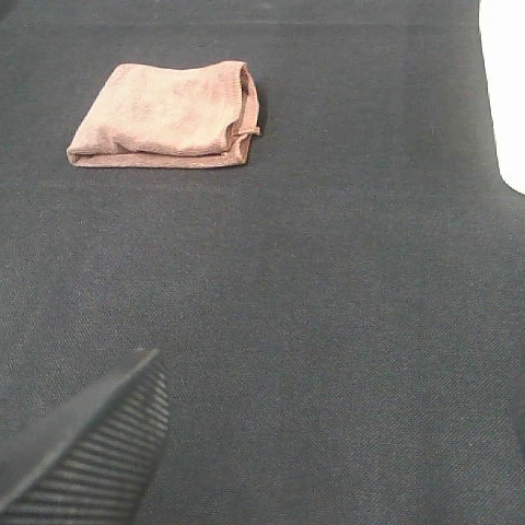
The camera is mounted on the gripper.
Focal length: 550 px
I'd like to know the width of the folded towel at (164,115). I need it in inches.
6.5
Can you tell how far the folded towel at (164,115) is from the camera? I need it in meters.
0.531
